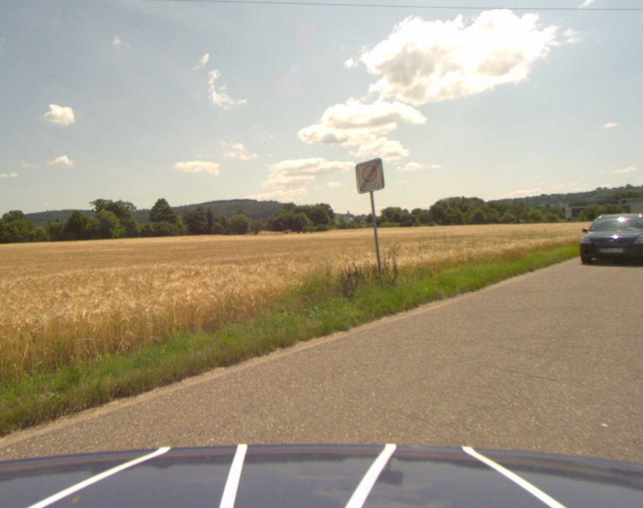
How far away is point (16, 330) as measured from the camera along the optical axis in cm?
501

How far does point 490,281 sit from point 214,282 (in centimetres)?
663

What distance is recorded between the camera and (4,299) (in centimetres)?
690

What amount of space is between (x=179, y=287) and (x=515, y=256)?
13.6 meters

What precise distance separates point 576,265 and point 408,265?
289 inches

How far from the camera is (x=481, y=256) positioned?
15735 millimetres

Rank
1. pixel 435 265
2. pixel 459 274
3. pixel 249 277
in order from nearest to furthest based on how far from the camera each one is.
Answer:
1. pixel 249 277
2. pixel 459 274
3. pixel 435 265

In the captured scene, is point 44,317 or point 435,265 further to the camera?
point 435,265

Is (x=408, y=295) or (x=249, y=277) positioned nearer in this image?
(x=408, y=295)

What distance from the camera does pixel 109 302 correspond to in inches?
281

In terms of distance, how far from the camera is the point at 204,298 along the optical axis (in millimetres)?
7457

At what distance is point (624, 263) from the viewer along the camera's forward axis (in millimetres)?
17069

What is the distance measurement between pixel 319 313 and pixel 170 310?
99.0 inches

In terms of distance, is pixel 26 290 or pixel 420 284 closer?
pixel 26 290

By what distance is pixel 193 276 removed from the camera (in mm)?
9922

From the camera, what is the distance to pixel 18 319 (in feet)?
18.6

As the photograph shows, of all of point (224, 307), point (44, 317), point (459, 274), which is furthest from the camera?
point (459, 274)

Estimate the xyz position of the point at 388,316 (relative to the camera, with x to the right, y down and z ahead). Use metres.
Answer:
(1.01, 1.01, 7.62)

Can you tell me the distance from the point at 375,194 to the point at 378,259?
536 centimetres

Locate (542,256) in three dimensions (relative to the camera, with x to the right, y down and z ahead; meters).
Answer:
(7.91, 0.02, 18.21)

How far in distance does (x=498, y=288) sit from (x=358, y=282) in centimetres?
423

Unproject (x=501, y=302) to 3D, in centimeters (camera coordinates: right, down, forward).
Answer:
(345, 93, 968)

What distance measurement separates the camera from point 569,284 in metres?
12.2
